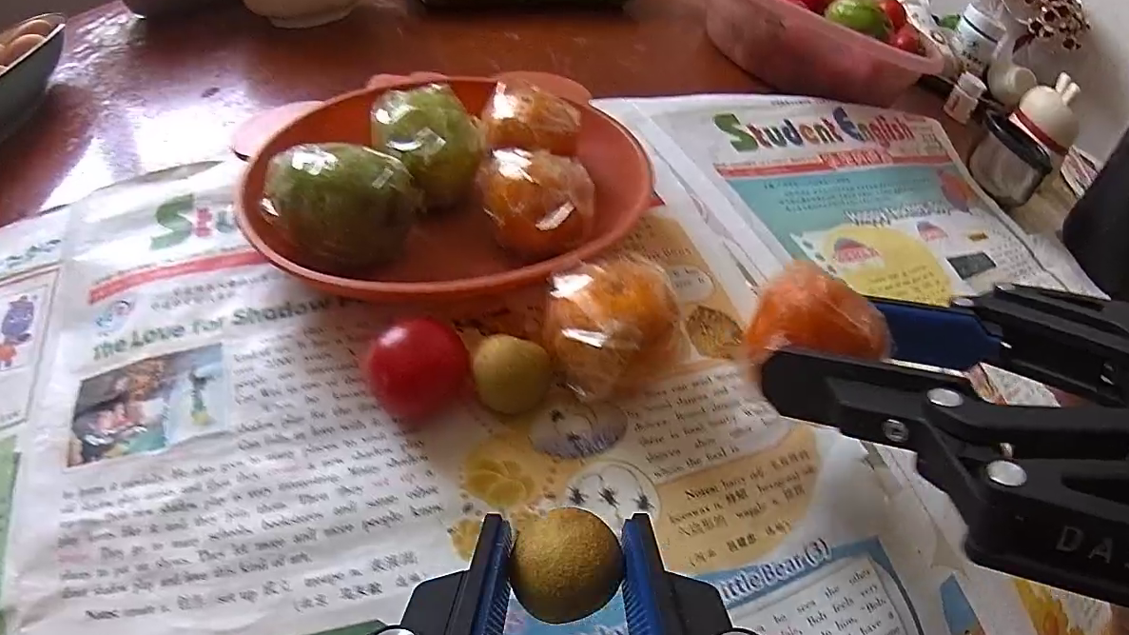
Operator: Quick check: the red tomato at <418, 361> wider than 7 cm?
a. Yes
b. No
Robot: b. No
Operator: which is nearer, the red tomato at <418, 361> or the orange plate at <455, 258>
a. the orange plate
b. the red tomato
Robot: b. the red tomato
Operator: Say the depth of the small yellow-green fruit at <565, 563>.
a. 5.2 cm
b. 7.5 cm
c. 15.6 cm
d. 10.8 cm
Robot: d. 10.8 cm
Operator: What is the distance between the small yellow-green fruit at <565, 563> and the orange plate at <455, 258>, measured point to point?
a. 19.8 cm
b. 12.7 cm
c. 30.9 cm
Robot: b. 12.7 cm
